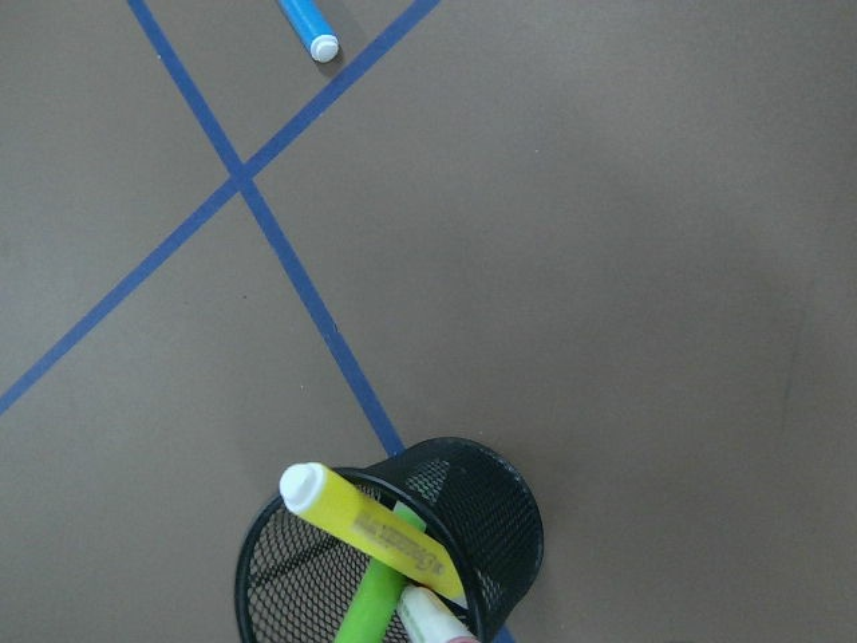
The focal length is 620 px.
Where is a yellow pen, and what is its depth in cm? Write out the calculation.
Location: (316, 494)
Opposite edges: (366, 552), (392, 511)
Span in pixels = √((392 - 366)² + (552 - 511)²) = 49 px
Actual span ≈ 1.5 cm
Distance = focal length · actual span / span in pixels = 620 · 1.5 / 49 = 19.0 cm
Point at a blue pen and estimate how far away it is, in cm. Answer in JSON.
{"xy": [316, 34], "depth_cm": 30.7}
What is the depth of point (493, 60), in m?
0.28
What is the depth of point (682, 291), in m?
0.25
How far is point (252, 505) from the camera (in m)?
0.33
